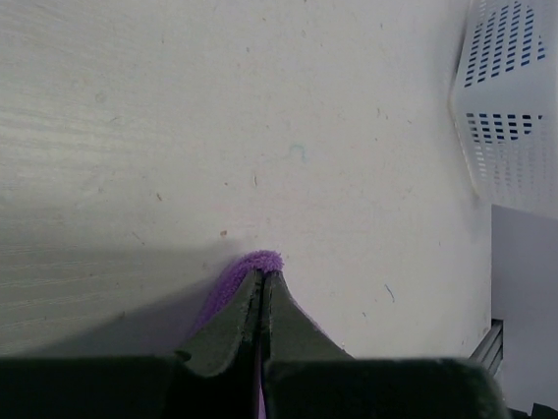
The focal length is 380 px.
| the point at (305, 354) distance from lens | 0.075 m. |
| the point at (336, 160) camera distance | 0.226 m. |
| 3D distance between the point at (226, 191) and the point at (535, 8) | 0.418 m. |
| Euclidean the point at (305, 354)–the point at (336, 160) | 0.165 m. |
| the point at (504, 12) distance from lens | 0.424 m. |
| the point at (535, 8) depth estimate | 0.387 m. |
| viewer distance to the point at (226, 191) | 0.157 m. |
